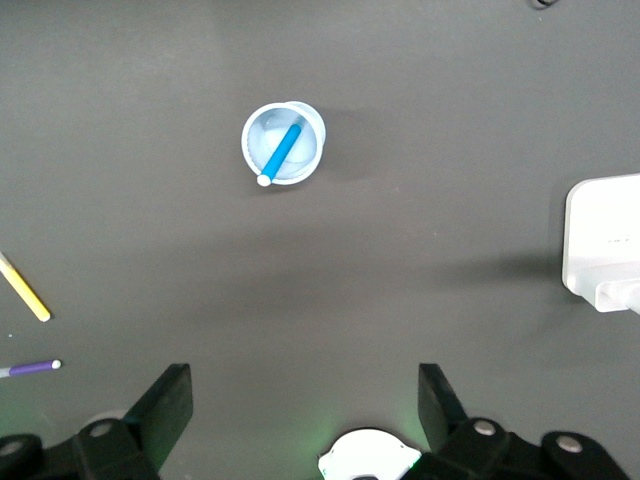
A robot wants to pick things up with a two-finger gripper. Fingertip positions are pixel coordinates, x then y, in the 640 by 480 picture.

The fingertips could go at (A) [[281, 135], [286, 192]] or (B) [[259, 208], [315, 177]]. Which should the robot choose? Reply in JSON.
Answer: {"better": "A", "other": "slips"}

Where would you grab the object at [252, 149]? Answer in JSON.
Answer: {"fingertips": [[309, 101], [314, 178]]}

